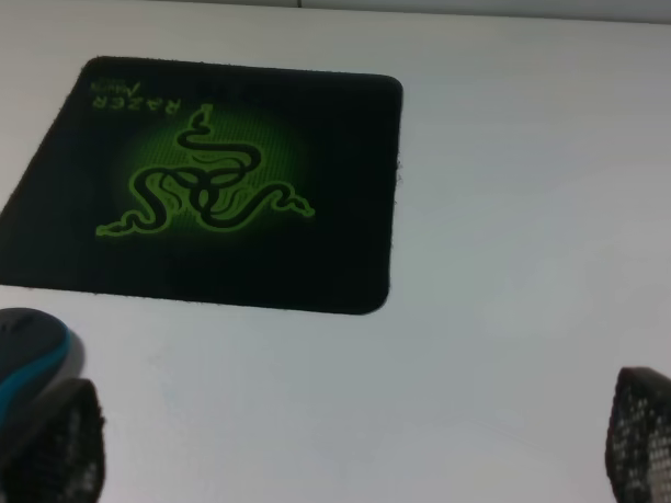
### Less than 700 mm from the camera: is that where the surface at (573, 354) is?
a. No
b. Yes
b. Yes

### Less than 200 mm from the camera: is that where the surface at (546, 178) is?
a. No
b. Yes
a. No

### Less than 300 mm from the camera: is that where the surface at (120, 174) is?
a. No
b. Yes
a. No

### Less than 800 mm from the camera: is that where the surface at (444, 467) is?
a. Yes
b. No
a. Yes

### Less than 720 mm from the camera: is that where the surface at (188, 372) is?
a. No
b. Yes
b. Yes

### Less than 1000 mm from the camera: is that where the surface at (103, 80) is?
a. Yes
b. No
a. Yes

